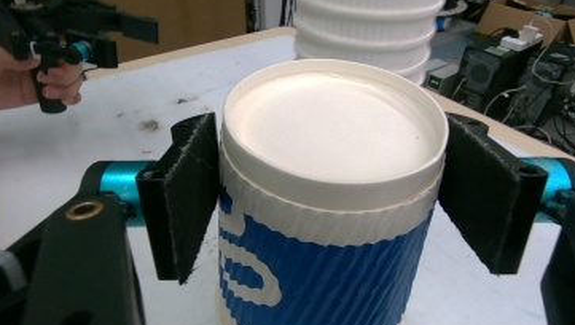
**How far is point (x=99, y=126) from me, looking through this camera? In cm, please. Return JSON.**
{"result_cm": 43.0}

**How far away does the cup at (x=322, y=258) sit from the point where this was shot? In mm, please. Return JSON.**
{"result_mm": 82}

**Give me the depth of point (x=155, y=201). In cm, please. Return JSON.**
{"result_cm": 7.2}

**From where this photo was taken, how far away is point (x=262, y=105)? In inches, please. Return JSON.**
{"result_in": 3.9}

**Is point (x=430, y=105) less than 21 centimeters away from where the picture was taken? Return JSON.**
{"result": true}

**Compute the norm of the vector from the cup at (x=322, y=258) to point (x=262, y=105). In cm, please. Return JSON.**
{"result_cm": 4.5}

